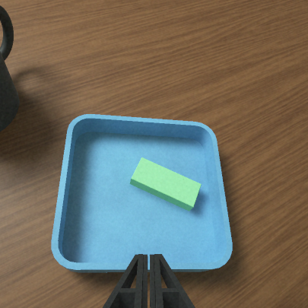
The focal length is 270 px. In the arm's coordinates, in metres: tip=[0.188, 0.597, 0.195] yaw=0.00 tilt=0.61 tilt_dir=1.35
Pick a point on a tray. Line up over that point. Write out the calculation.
Tray: at (130, 211)
Where the gripper would land if it went straight down: (126, 277)
Error right in the image ≈ 0.002 m
Error up in the image ≈ 0.053 m
Image right, in the arm's axes = (cos(yaw), sin(yaw)) = (cos(0.00), sin(0.00)) = (1.000, 0.000)
Image up, in the arm's axes = (-sin(yaw), cos(yaw)) = (0.000, 1.000)
Move = error right * image right + error up * image up = 0.002 * (1.000, 0.000) + 0.053 * (0.000, 1.000) = (0.002, 0.053) m
New position = tip + move = (0.188, 0.597) + (0.002, 0.053) = (0.190, 0.650) m
Distance to move = sqrt(0.002^2 + 0.053^2) = 0.053 m
Lined up already (within 0.02 m)? 0.053 >= 0.02, so no
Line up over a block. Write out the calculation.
Block: at (166, 184)
Where the gripper would land if it went straight down: (126, 277)
Error right in the image ≈ 0.033 m
Error up in the image ≈ 0.076 m
Image right, in the arm's axes = (cos(yaw), sin(yaw)) = (cos(0.00), sin(0.00)) = (1.000, 0.000)
Image up, in the arm's axes = (-sin(yaw), cos(yaw)) = (0.000, 1.000)
Move = error right * image right + error up * image up = 0.033 * (1.000, 0.000) + 0.076 * (0.000, 1.000) = (0.033, 0.076) m
New position = tip + move = (0.188, 0.597) + (0.033, 0.076) = (0.221, 0.673) m
Distance to move = sqrt(0.033^2 + 0.076^2) = 0.083 m
Lined up already (within 0.02 m)? 0.083 >= 0.02, so no
